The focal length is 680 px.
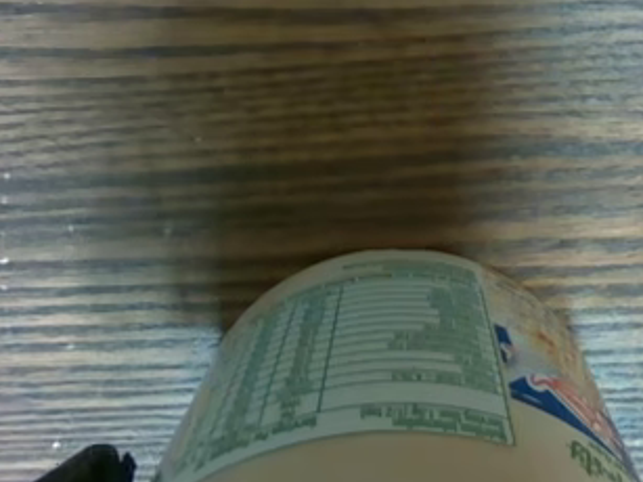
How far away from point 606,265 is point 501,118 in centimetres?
3.2

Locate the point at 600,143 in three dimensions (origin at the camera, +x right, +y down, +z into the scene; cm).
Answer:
(4.4, -1.5, 10.2)

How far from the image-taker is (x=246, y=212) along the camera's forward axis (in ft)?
0.37

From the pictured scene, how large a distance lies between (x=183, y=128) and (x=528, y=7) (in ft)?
0.18

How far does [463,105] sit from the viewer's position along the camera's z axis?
0.10 metres

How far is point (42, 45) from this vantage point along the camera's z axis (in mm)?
107

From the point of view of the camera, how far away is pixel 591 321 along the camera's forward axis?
114 mm

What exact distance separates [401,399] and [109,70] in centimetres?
6.9

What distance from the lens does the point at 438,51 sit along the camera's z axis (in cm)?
10.0

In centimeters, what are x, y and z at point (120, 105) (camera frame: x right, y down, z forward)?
(-3.0, -2.1, 10.9)

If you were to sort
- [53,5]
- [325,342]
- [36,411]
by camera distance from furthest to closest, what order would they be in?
[36,411] > [53,5] > [325,342]

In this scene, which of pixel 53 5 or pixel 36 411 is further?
pixel 36 411

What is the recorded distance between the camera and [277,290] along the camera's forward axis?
113 millimetres

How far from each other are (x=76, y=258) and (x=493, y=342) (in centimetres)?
7.3

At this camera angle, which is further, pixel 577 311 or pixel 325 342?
pixel 577 311

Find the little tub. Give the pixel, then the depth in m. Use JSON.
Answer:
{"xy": [365, 365], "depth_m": 0.075}

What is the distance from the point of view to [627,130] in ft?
0.33

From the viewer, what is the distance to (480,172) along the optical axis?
10.6 cm
